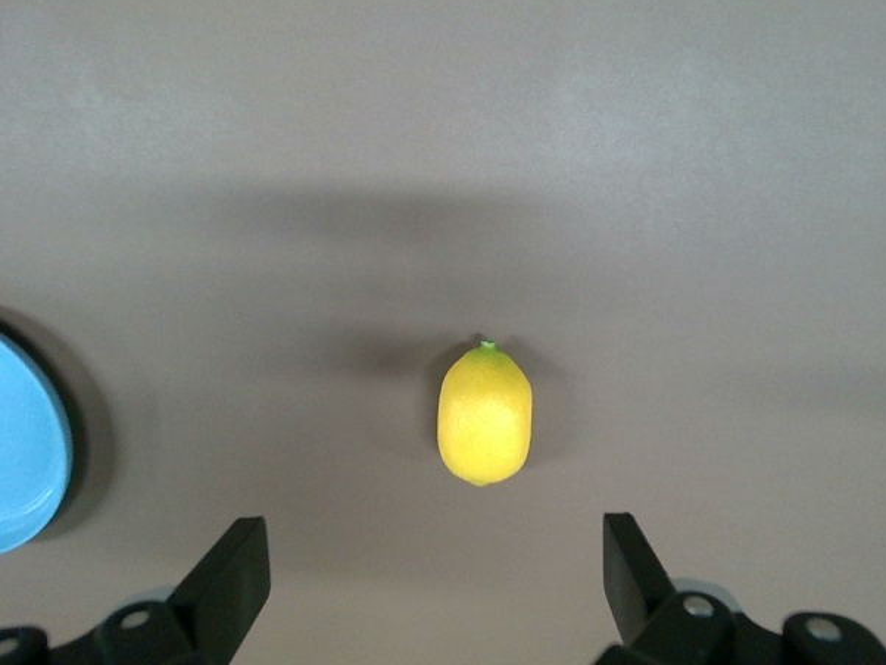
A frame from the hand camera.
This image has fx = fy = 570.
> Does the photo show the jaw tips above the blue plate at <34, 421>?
no
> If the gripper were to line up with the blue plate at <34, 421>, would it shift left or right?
left
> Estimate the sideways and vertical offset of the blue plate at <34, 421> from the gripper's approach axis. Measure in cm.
31.0 cm to the left, then 4.8 cm down
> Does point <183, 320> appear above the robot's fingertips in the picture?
yes
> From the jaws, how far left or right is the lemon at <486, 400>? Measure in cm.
1.9 cm to the right
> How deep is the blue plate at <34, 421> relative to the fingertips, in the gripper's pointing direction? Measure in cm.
24.9 cm
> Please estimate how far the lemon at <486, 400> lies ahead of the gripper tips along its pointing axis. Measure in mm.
170 mm
